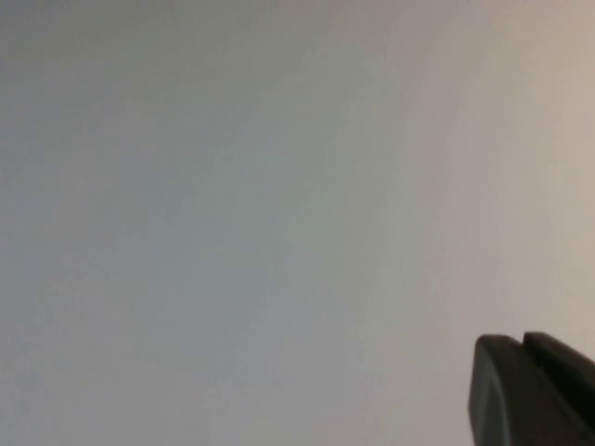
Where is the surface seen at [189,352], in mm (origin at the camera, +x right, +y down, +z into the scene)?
(-97, 113, 495)

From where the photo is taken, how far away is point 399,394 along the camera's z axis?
0.516 meters

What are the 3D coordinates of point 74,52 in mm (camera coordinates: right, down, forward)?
(-193, -149, 484)

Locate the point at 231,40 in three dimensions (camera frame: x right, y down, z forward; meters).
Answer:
(-0.060, -0.166, 0.500)

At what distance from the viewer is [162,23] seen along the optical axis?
1.617 feet

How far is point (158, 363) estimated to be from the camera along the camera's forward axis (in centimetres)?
49.2

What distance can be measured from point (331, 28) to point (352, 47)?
0.026 m

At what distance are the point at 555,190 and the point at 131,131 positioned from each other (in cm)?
39.6

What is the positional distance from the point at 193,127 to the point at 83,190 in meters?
0.110

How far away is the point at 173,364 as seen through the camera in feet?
1.618

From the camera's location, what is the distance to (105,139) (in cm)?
48.9

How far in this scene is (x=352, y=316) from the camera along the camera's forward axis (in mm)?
513

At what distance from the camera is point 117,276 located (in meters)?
0.489

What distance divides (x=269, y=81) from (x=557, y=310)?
34.6 centimetres

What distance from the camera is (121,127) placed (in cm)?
49.0

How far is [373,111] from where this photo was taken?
0.516 m

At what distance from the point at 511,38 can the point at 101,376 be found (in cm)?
48.3

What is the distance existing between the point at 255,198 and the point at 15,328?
0.233 metres
